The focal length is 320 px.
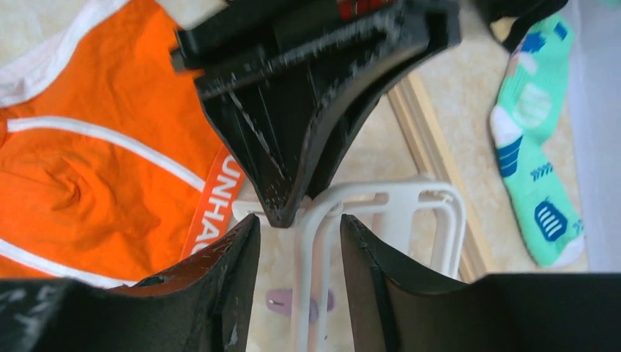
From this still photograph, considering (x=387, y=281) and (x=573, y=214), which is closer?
(x=387, y=281)

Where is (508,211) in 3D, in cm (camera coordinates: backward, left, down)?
(-40.0, -25.2, 4.3)

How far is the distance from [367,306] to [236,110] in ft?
0.33

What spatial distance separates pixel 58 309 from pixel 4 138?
28.8 cm

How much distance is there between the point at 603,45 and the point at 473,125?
9.81 inches

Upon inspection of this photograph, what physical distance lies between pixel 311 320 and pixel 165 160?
17.9 cm

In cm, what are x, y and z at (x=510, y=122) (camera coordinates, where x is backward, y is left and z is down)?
(-39.8, -25.4, -7.1)

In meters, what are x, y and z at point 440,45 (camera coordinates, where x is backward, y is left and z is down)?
(-0.117, -0.048, -0.049)

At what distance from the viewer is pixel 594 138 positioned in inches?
17.84

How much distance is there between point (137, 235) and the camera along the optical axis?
9.93 inches

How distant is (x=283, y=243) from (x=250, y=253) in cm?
18.5

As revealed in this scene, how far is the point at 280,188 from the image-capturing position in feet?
0.51

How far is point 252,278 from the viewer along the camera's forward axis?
4.96 inches

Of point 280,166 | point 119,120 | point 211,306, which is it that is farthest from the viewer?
point 119,120

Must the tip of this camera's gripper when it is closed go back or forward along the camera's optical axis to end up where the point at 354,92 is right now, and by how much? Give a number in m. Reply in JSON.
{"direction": "back", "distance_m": 0.040}

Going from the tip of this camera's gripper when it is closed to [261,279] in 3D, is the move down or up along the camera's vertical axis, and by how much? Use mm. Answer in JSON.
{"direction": "down", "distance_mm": 72}

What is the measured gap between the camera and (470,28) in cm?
41.5

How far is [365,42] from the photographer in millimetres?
94

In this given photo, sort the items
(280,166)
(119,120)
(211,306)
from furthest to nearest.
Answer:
(119,120), (280,166), (211,306)

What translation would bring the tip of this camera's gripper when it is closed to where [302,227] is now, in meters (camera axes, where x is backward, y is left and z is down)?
(-0.013, 0.000, 0.005)

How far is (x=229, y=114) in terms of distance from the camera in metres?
0.15

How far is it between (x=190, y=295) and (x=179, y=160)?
9.09 inches

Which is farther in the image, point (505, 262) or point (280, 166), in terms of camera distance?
point (505, 262)

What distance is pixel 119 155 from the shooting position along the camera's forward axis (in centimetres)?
25.2

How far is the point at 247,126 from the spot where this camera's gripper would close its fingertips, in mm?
52

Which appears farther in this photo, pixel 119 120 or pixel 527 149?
pixel 527 149

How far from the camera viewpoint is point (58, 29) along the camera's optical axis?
0.854ft
